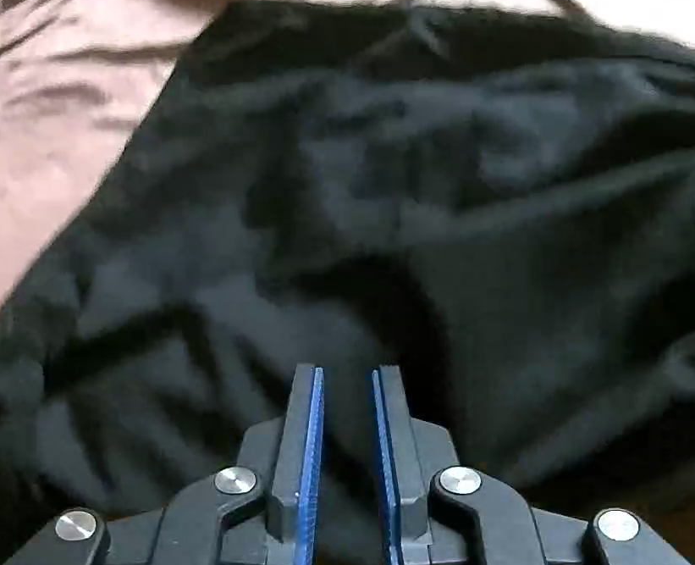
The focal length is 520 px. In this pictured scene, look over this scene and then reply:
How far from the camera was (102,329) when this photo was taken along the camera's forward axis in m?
0.207

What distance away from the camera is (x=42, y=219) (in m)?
0.306

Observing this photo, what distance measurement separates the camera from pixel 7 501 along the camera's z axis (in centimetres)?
17.4

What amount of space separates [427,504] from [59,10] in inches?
23.36

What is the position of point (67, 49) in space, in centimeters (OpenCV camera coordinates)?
(-25.4, -20.7, 40.3)

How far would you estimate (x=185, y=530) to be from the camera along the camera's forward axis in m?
0.071

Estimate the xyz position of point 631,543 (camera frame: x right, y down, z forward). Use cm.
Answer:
(4.2, 3.9, 6.5)

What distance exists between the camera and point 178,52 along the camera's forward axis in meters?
0.340

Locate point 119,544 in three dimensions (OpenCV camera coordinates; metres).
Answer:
(-0.035, 0.041, 0.071)

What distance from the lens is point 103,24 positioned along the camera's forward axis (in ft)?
1.317

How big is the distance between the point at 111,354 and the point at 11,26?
525 mm

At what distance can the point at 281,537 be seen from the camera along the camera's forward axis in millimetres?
75

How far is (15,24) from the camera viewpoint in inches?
19.13

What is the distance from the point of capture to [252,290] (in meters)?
0.199
